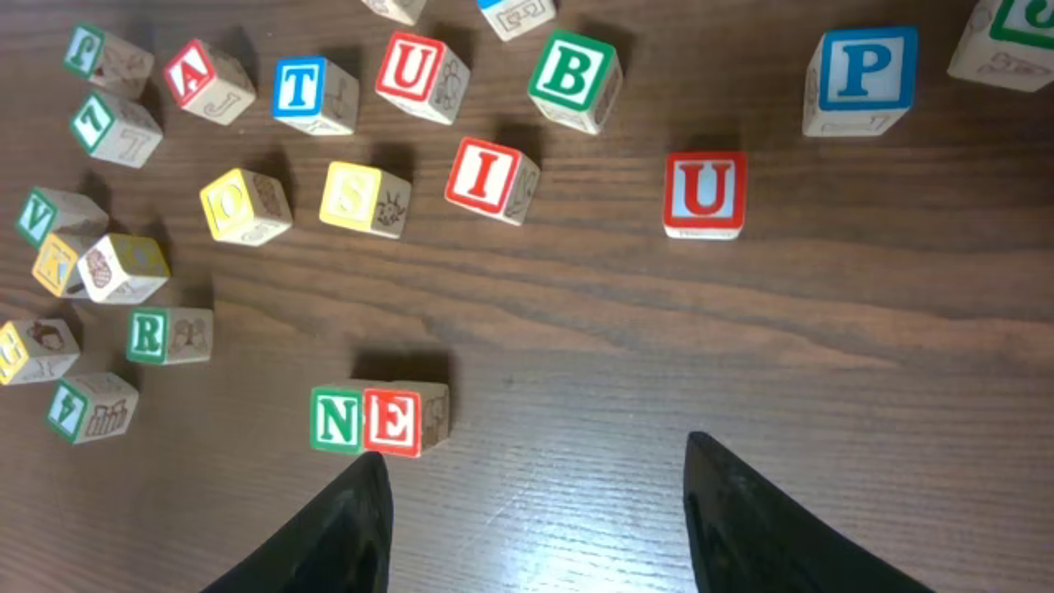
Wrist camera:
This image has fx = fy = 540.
**If a scanner bar swept this photo starting at its right side, which would it pass over later, the yellow cube at 368,195 or the block at 865,58?**
the yellow cube

**Which piece, left or right, would the block at 865,58 land in if the picture were sliced top to bottom at a point between the block at 865,58 and the yellow cube at 368,195?**
right

**Suppose you tipped the photo onto its side so its top edge faced right. Which of the block at 865,58 or the yellow cube at 368,195 would sit nearer the left edge?**
the yellow cube

**Working up from the photo's lower edge, would the yellow cube at 368,195 be met sooner than the block at 865,58?**
yes

